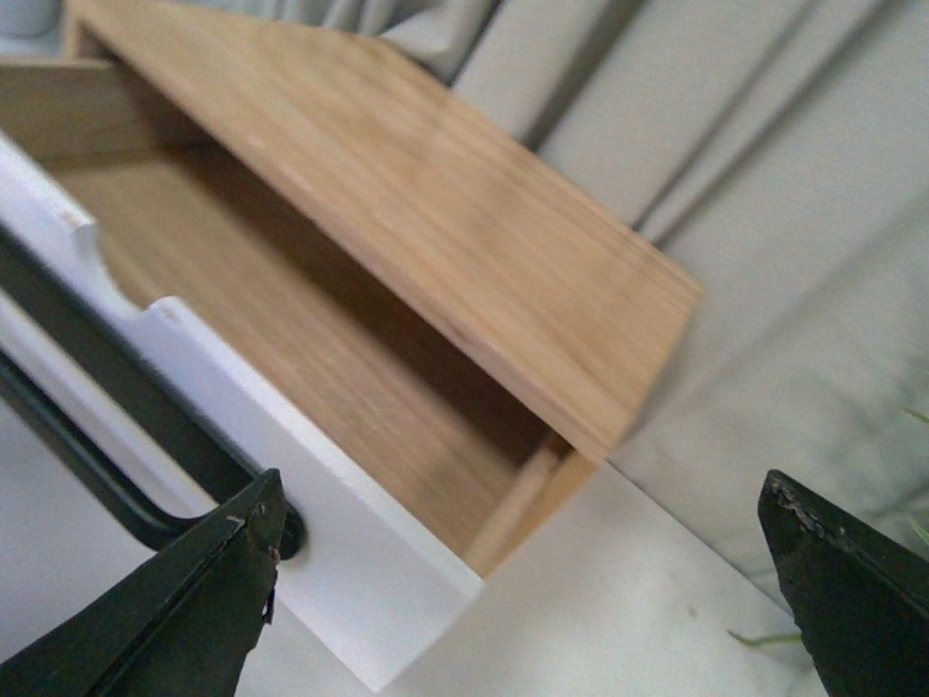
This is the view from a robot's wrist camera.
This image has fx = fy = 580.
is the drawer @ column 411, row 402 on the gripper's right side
No
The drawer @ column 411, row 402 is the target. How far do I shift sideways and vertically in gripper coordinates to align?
Left: 39 mm, down: 116 mm
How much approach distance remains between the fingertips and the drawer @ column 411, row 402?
Around 193 mm
